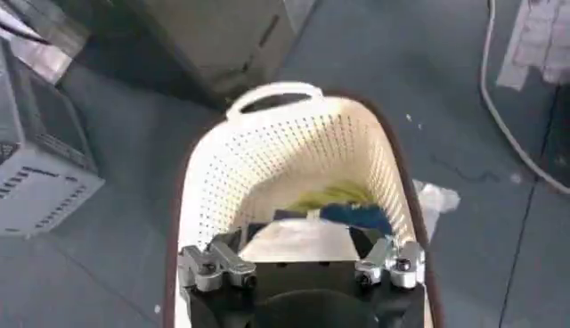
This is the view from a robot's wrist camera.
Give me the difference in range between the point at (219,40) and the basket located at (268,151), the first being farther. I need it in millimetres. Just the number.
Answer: 87
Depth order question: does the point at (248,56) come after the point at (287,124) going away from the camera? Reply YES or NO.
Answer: YES
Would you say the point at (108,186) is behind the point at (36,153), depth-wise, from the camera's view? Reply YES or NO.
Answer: YES
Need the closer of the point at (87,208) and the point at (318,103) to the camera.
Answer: point at (318,103)
